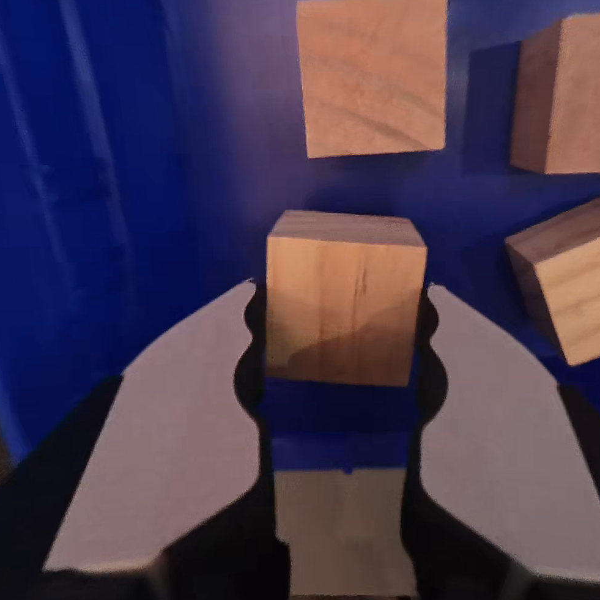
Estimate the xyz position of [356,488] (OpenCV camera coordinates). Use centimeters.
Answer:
(2.8, 9.1, 22.8)

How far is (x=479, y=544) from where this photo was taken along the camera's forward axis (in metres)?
0.061

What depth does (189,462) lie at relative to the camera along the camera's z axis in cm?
7.6

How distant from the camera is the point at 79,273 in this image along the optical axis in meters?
0.131

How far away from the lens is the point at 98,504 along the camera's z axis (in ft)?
0.229

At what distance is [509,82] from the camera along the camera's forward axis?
16.5cm

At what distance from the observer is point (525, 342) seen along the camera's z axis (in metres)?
0.192

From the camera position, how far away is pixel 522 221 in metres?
0.178

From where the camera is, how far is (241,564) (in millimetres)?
73

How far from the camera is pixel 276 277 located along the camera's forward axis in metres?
0.123

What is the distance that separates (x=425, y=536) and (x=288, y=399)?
0.120 m

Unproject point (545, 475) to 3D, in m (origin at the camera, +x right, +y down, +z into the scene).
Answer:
(0.037, 0.027, 0.070)

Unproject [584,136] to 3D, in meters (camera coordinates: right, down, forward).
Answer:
(0.079, -0.044, 0.132)
